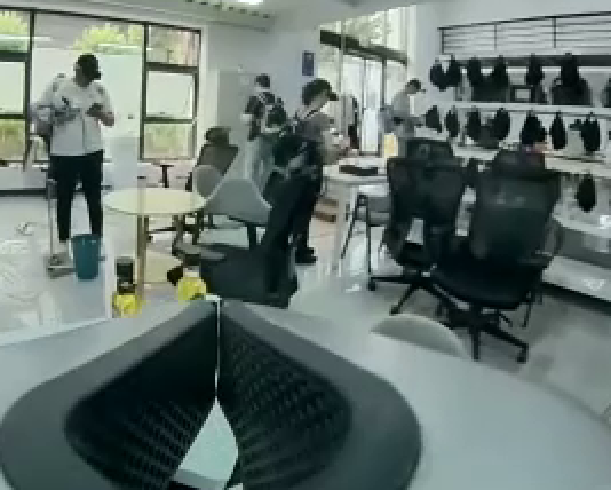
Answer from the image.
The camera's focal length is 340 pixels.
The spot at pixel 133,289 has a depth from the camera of 57 centimetres.
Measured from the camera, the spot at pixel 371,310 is 248 centimetres away.
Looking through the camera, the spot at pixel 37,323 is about 173 centimetres away.
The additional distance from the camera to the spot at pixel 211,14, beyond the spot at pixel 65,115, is 224 centimetres.
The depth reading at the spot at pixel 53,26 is 309 centimetres.
